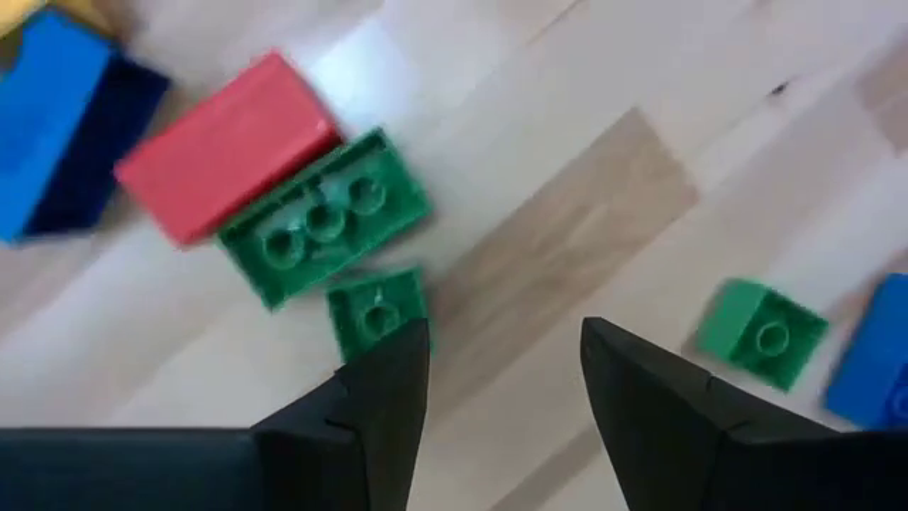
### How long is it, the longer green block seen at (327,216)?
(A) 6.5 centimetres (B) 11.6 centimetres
(A) 6.5 centimetres

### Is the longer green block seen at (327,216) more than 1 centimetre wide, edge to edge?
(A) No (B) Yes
(B) Yes

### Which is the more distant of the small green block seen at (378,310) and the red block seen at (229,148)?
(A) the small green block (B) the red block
(A) the small green block

